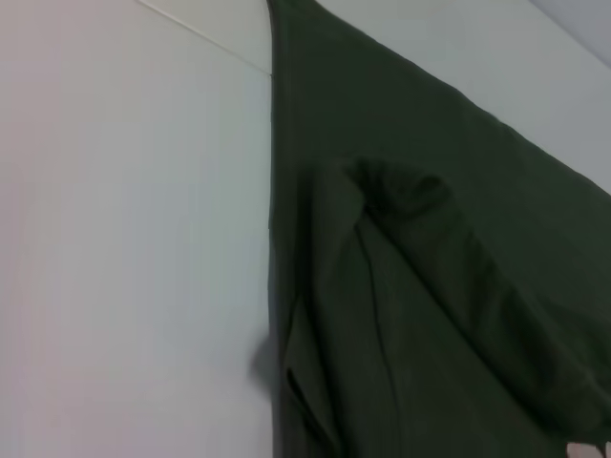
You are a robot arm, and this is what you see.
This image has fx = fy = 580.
* **pixel (204, 300) distance from lens:** 0.215 m
* **the shirt at (430, 287) distance from lens:** 0.314 m
* **dist pixel (204, 300) to the shirt at (430, 287):** 0.144 m
* **pixel (153, 422) distance to camera:** 0.177 m
* **spatial distance pixel (276, 406) to pixel (20, 408):** 0.085 m
* **depth to pixel (76, 319):** 0.181 m
* **Euclidean pixel (153, 422)–pixel (116, 431):** 0.012 m
* **pixel (529, 232) distance from lens:** 0.439 m
